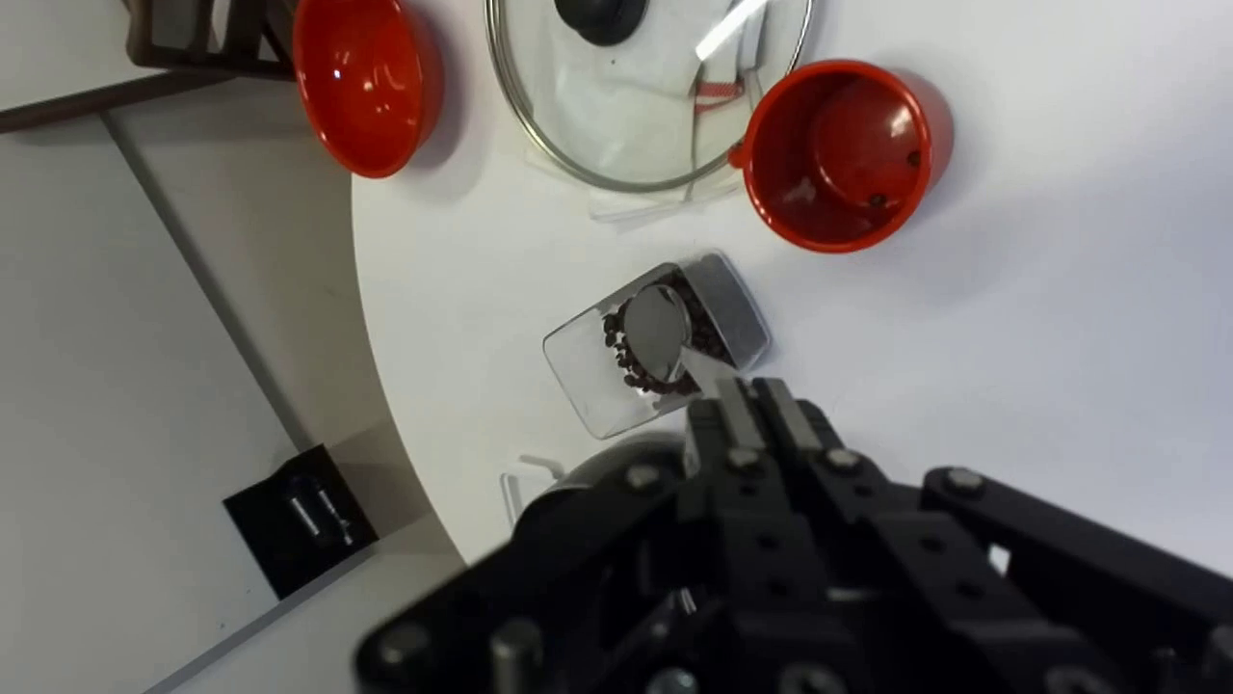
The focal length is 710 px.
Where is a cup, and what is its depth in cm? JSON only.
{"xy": [841, 155], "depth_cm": 40.2}
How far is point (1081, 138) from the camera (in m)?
0.344
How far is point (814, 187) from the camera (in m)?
0.412
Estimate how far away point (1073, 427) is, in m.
0.390
